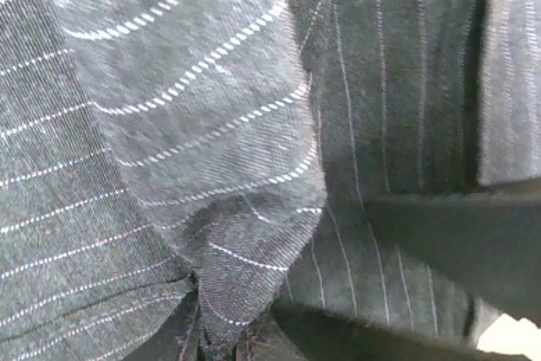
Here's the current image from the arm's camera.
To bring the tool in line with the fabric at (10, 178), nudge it left.
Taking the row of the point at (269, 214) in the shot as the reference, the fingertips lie below it.
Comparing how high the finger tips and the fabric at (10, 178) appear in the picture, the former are lower.
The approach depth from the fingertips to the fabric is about 18 mm.
